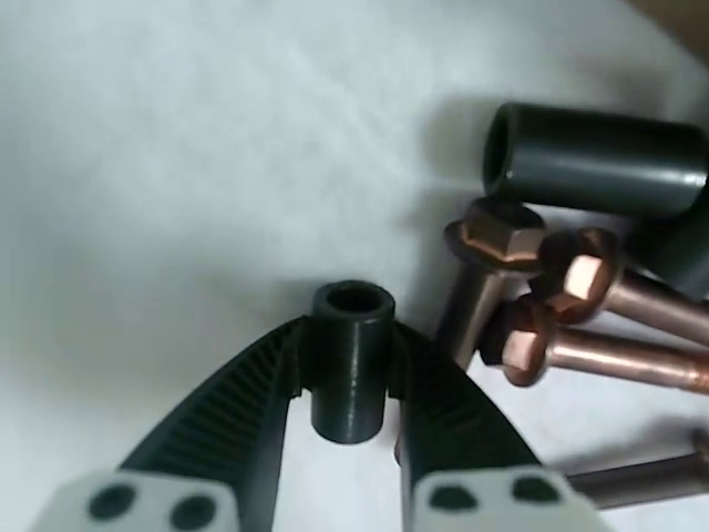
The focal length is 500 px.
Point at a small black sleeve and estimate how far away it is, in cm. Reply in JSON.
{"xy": [352, 378], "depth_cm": 12.1}
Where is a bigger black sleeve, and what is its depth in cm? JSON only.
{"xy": [598, 161], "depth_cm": 9.8}
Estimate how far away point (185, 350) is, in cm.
15.0
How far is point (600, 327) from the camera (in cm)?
12.8
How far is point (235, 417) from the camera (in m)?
0.096
